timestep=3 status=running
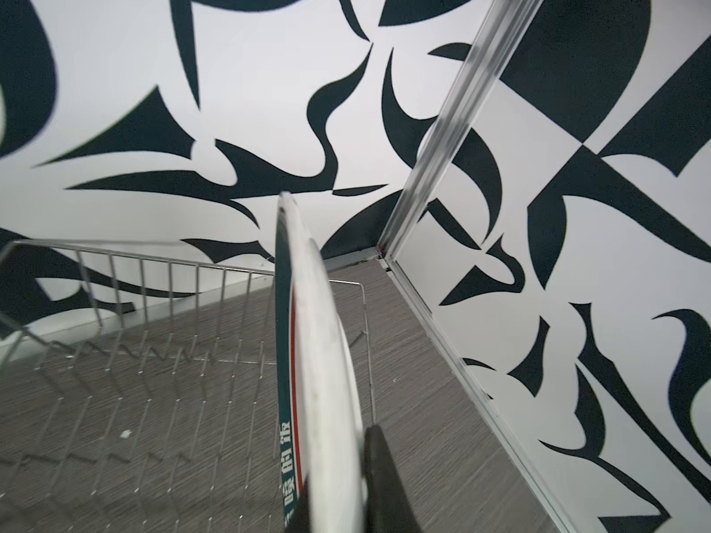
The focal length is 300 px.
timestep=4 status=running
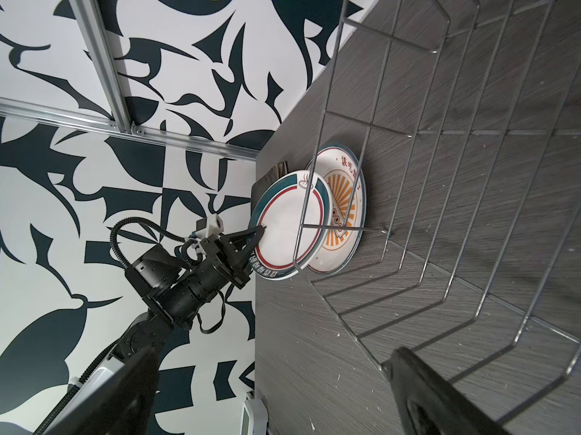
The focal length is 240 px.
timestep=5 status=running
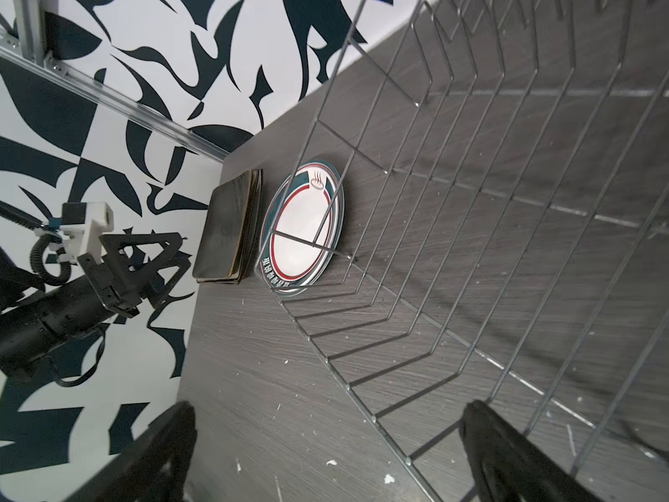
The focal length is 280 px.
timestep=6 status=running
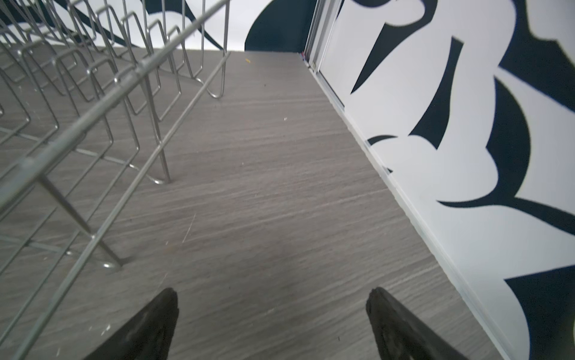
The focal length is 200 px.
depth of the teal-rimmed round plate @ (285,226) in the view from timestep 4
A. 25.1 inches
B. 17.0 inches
B
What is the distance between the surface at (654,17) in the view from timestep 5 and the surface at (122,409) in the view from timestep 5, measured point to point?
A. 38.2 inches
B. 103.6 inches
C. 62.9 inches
A
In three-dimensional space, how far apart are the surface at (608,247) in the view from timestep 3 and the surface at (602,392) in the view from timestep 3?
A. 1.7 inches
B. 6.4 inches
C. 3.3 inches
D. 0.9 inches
B
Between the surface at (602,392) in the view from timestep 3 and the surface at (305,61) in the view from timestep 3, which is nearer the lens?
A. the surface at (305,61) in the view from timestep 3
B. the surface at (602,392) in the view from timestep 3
A
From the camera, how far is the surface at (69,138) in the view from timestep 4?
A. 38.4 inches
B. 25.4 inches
B
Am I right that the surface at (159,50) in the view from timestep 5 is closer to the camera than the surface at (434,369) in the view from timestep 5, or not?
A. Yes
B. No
B
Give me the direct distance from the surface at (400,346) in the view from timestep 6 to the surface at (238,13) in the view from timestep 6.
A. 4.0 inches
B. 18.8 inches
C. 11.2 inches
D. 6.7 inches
B
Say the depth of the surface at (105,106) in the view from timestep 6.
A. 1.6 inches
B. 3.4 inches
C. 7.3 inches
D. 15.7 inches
B
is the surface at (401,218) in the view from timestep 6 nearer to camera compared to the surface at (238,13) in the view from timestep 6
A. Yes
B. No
A
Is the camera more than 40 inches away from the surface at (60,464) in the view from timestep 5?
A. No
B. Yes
A
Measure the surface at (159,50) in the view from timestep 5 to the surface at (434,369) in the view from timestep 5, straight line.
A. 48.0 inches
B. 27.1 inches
B
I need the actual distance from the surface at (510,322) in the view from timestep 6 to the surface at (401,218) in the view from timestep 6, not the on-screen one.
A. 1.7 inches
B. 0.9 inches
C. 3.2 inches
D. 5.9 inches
D
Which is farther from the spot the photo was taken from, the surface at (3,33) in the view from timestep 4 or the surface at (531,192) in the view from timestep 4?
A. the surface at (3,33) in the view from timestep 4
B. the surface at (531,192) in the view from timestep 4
A
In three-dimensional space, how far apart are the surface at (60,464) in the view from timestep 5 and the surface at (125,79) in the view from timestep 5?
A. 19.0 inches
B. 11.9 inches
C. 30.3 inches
C
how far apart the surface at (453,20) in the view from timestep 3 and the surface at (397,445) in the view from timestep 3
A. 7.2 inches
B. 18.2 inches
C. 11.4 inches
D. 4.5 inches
B
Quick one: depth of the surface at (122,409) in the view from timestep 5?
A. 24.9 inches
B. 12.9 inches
A
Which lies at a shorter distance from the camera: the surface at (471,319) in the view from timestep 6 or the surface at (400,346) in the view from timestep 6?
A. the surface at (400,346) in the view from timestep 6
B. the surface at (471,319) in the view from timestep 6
A
